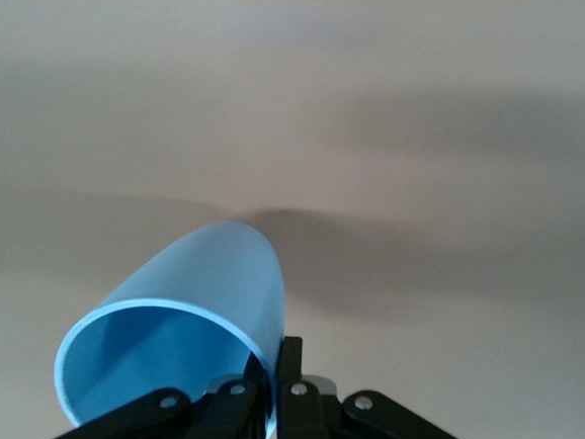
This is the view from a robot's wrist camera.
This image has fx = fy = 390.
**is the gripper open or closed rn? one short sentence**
The gripper is closed on the cup's wall.

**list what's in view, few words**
blue cup, black gripper fingers, plain pale surface

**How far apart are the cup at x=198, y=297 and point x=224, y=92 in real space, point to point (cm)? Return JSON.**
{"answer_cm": 14.2}

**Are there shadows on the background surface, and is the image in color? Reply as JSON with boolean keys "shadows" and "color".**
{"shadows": true, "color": true}

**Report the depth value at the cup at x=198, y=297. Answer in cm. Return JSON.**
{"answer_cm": 12.4}

